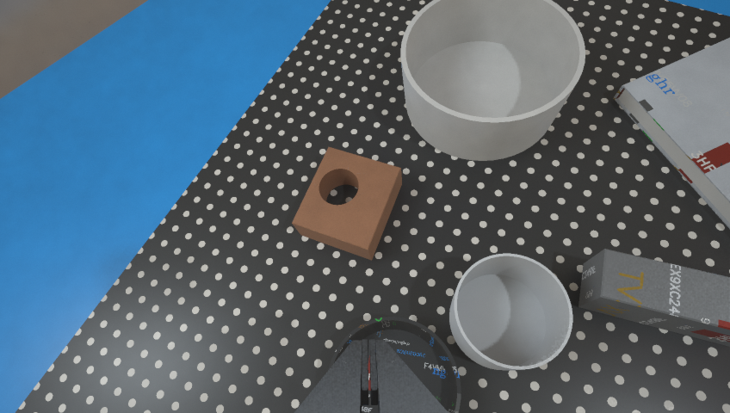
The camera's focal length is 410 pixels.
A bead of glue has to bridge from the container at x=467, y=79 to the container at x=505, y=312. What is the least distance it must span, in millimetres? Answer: 82
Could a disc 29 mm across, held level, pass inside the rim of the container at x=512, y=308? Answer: yes
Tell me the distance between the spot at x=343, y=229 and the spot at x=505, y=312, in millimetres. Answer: 114
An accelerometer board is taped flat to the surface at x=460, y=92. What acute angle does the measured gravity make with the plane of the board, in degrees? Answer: 90
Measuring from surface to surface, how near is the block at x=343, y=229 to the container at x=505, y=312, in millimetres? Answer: 59
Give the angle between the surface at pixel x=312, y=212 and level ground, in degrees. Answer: 0
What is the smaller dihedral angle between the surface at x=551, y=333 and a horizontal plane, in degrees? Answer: 89
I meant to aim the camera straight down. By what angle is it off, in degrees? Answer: 24
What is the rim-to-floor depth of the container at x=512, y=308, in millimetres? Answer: 40
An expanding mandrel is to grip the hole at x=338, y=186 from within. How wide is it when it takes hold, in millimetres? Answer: 27
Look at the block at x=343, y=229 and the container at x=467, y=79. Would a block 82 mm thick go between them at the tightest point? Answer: no
